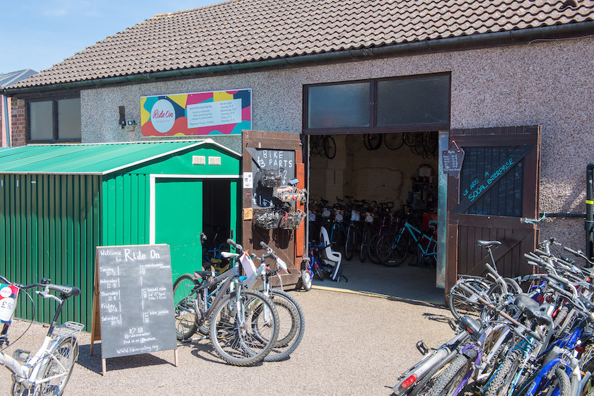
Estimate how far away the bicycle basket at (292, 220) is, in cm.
782.8
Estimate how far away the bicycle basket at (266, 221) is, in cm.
755.9
